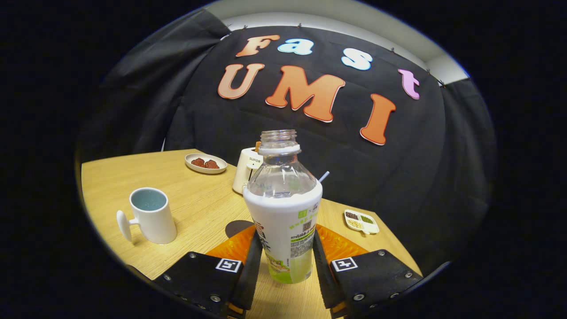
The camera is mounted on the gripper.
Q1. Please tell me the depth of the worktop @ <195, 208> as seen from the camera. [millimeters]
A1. roughly 281 mm

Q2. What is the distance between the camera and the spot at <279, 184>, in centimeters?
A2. roughly 8.7 cm

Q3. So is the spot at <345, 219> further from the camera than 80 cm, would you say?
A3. no

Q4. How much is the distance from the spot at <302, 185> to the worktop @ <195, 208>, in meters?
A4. roughly 0.316 m

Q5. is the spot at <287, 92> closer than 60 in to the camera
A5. yes

